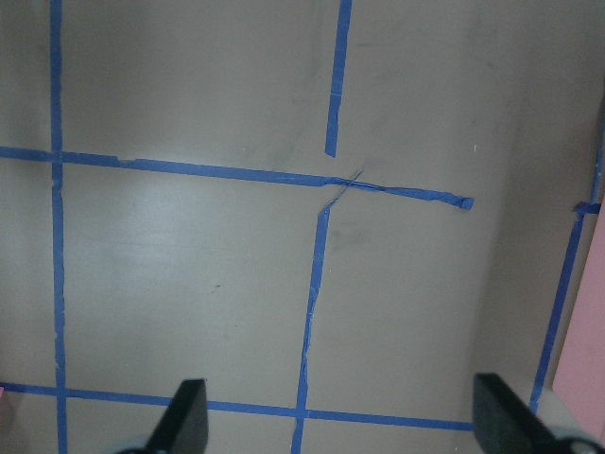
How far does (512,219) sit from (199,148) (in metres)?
0.297

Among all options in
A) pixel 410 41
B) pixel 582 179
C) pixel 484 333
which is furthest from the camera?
pixel 484 333

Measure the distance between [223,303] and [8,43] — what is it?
0.297m

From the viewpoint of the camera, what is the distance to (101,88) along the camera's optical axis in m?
0.382

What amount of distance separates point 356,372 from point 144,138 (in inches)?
12.00

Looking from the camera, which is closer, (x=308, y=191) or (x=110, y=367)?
(x=308, y=191)

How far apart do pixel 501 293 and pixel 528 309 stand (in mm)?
33

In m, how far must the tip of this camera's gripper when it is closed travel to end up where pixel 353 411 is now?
0.326

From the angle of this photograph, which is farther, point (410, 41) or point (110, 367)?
point (110, 367)

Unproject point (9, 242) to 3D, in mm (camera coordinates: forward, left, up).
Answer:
(413, 284, -18)

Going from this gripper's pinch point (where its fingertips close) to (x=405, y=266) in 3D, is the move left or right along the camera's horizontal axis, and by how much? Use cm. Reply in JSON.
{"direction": "right", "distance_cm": 8.2}

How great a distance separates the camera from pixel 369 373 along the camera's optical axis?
444 mm

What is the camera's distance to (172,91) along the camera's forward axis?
1.256ft

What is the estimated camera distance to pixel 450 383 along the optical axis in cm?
44.7

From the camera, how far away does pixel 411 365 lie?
442mm

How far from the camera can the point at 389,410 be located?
454 mm

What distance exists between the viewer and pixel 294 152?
15.55 inches

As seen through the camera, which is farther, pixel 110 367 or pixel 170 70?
pixel 110 367

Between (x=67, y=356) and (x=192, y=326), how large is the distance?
0.132m

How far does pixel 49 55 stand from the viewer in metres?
0.376

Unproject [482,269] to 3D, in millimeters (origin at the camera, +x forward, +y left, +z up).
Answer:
(420, -167, -43)

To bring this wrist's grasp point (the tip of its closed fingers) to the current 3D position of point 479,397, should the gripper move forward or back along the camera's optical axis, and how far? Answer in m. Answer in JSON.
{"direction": "back", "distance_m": 0.019}

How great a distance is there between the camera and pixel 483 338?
0.436m

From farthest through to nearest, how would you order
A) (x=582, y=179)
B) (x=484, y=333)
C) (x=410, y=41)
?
(x=484, y=333) > (x=582, y=179) > (x=410, y=41)

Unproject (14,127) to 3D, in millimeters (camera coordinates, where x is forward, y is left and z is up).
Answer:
(390, 264, 87)

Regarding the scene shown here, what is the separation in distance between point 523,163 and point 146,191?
34.6 centimetres

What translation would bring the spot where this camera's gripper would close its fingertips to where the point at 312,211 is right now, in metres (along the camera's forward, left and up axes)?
(0.247, 0.007, 0.072)
